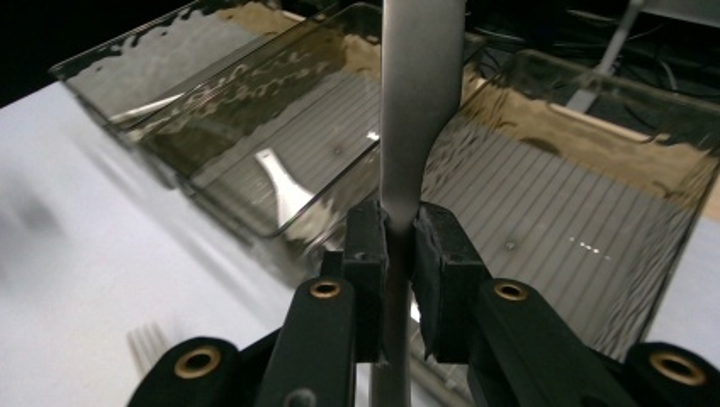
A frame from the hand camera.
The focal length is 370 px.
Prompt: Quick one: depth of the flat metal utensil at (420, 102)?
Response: The flat metal utensil at (420, 102) sits about 3.3 inches away.

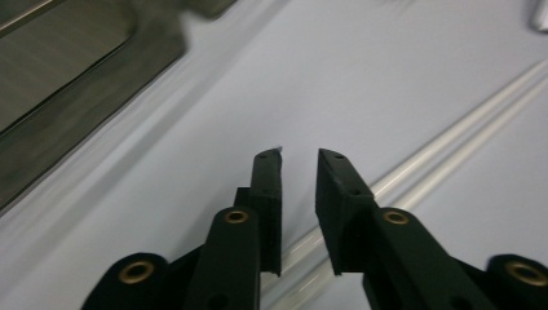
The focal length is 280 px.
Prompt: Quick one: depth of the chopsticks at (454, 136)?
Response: The chopsticks at (454, 136) sits about 6.2 inches away.

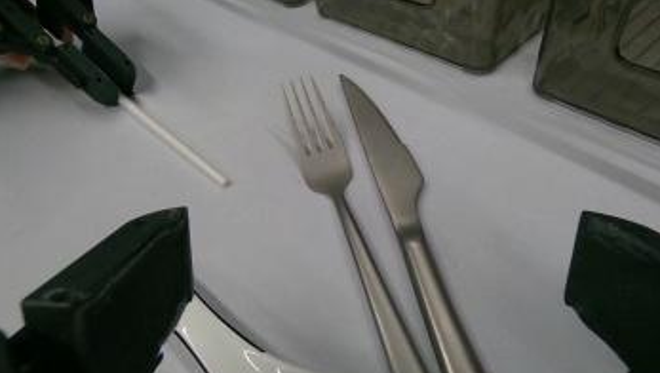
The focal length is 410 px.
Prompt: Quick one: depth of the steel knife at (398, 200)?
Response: The steel knife at (398, 200) sits about 7.0 inches away.

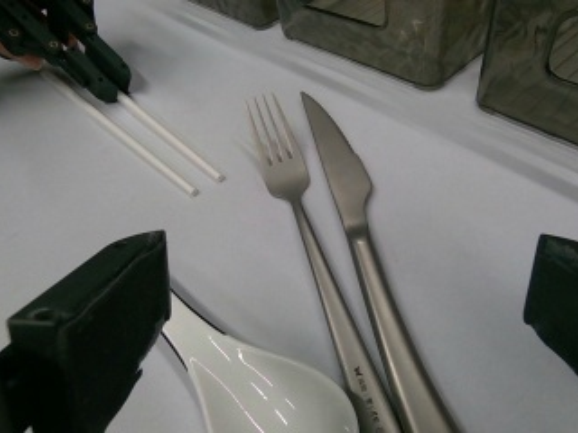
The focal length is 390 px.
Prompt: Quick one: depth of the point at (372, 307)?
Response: The point at (372, 307) sits about 6.0 inches away.

